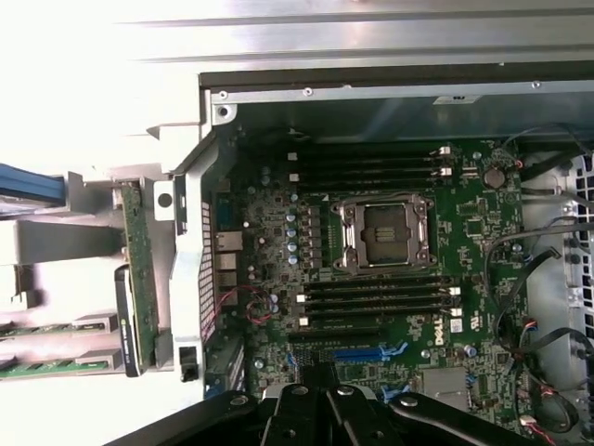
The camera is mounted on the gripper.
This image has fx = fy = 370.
Q: Estimate the distance from the camera to pixel (312,400). Give it in cm. Leave out the unit.
A: 10.0
Q: Find the distance between pixel (273,62) and the camera. Give it in cm. Leave out the unit.
A: 38.5
Q: Which is further off, the processor socket or pixel (303,412)?
A: processor socket
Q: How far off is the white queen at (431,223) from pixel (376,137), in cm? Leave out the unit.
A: No white queen in view.
Q: Determine the distance from the motherboard at (269,232) to pixel (292,207). Give it in cm. Leave out the unit.
A: 3.4
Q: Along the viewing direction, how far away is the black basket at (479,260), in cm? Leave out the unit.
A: Not in the image.
